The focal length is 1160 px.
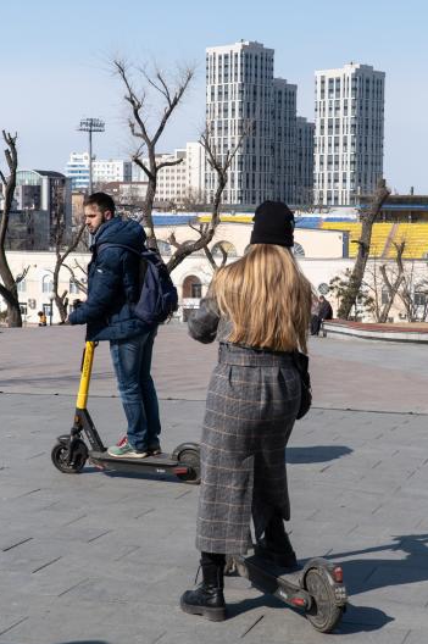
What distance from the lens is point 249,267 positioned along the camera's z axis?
4.25 meters

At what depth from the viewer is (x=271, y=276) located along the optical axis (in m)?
4.24

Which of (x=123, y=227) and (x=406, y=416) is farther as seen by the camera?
(x=406, y=416)

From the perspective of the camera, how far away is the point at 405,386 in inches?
478

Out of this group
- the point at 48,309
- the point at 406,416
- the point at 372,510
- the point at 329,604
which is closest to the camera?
the point at 329,604

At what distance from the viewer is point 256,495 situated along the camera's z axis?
4.52 metres

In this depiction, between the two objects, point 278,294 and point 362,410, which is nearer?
point 278,294

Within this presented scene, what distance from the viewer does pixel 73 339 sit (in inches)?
743

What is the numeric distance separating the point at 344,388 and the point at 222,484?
767cm

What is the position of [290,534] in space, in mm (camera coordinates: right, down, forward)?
(375, 1038, 5670)

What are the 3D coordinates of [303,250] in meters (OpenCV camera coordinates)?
(6.05, -4.85, 78.95)

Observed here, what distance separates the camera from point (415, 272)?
59957mm

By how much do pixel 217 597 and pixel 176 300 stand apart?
8.30ft

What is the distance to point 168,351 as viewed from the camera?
16327mm

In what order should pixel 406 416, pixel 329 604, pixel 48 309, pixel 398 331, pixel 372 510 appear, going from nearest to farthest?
pixel 329 604 < pixel 372 510 < pixel 406 416 < pixel 398 331 < pixel 48 309

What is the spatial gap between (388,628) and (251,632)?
0.51m

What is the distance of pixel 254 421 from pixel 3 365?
10362 mm

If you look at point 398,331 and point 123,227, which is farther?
point 398,331

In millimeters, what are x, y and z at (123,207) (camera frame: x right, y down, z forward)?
(-3273, -4135, 42145)

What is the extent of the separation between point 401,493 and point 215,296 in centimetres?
283

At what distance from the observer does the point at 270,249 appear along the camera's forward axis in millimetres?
4281

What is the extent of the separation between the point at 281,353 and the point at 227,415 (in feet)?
1.00

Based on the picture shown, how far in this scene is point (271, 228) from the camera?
431 centimetres
